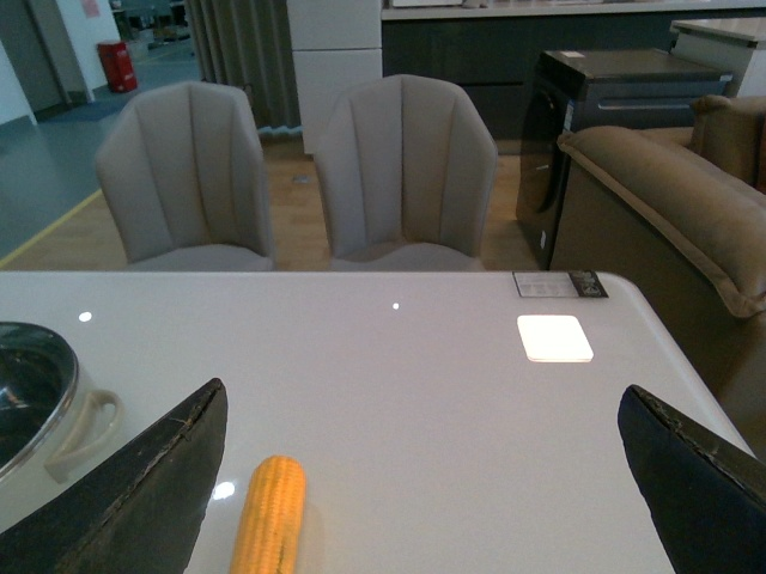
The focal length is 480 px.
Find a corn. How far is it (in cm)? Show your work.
Location: (269, 520)
Endpoints: (242, 511), (301, 523)
Size in pixels = sqrt((301 - 242)^2 + (523 - 511)^2) = 60 px
Physical size: about 4.9 cm
Depth = focal length * physical size / size in pixels = 480 * 4.9 / 60 = 39.2 cm
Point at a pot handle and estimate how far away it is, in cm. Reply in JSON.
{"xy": [73, 453], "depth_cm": 35.2}
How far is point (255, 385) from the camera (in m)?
0.594
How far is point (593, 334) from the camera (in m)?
0.673
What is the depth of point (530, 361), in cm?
62.7
